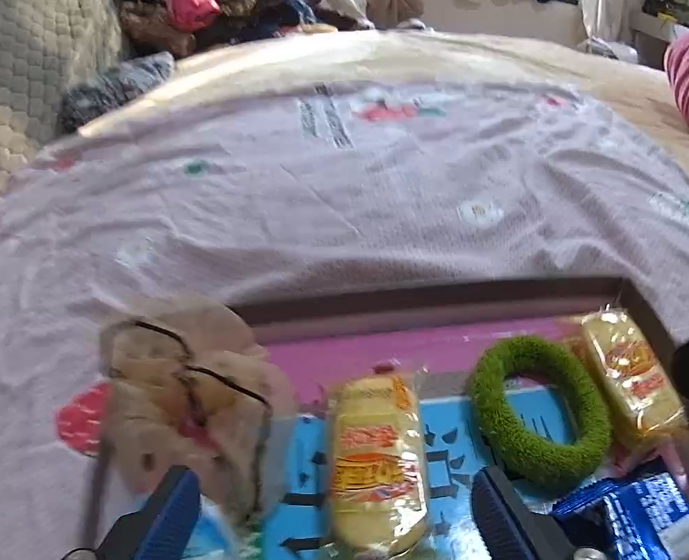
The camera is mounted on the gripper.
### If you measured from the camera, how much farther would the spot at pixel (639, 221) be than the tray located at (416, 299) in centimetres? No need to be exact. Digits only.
8

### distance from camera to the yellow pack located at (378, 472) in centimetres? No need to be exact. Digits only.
15

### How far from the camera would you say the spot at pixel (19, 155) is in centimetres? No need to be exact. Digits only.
67

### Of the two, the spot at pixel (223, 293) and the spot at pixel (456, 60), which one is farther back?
spot at pixel (456, 60)

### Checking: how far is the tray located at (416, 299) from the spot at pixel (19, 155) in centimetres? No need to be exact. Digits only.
87

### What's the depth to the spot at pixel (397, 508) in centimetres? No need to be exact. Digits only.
14

